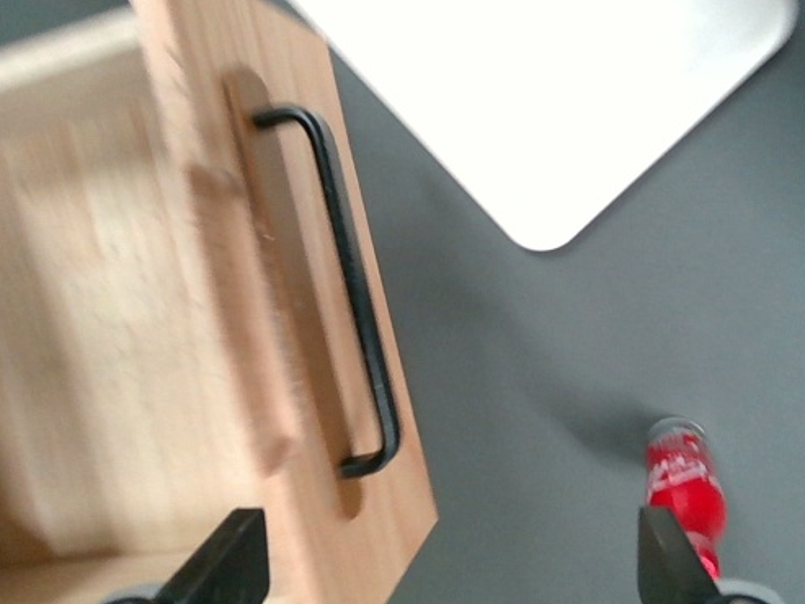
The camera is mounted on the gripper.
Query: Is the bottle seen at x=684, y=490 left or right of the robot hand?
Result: right
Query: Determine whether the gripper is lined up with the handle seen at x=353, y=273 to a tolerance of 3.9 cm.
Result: no
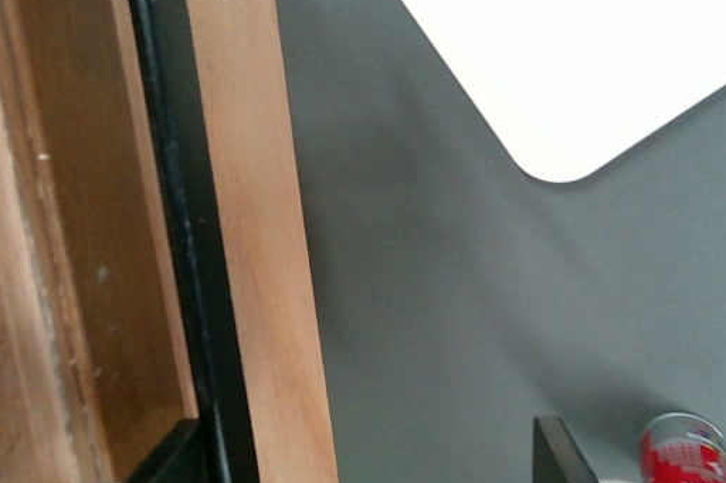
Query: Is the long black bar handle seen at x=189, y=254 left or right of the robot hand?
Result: left
